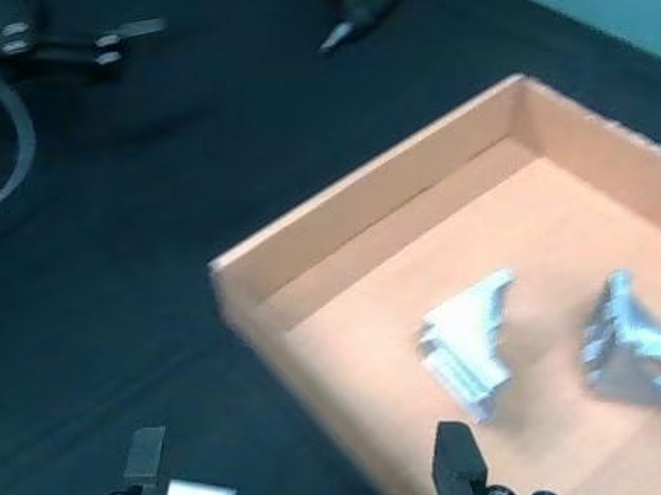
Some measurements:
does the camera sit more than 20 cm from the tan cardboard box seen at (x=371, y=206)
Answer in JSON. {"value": true}
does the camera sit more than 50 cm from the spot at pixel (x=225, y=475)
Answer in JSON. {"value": false}
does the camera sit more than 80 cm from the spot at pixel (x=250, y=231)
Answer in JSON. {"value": false}
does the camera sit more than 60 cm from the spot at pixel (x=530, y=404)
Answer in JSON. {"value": false}
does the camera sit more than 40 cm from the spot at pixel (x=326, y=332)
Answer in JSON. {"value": false}
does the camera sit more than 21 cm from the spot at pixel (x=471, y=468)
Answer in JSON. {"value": false}
